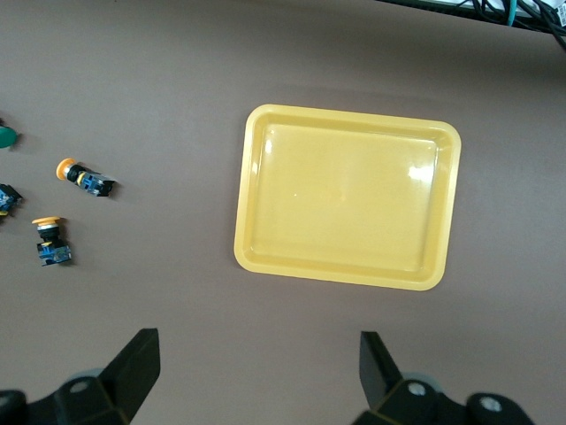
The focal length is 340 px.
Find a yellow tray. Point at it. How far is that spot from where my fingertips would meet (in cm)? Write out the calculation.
Where the fingertips would meet: pixel (262, 338), depth ≈ 16.4 cm
Yellow tray: pixel (348, 197), depth ≈ 55.8 cm
Forward = object depth - fingertip depth = 55.8 - 16.4 = 39.4 cm
Right of the fingertips ≈ 11.4 cm
Down from the fingertips ≈ -8.6 cm
Total distance = sqrt(forward^2 + right^2 + down^2) = sqrt(39.4^2 + 11.4^2 + (-8.6)^2) = 41.9 cm
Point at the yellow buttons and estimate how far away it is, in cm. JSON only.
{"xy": [51, 239], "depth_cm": 56.0}
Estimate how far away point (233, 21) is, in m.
0.552
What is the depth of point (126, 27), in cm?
56.1
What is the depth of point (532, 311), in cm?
55.5
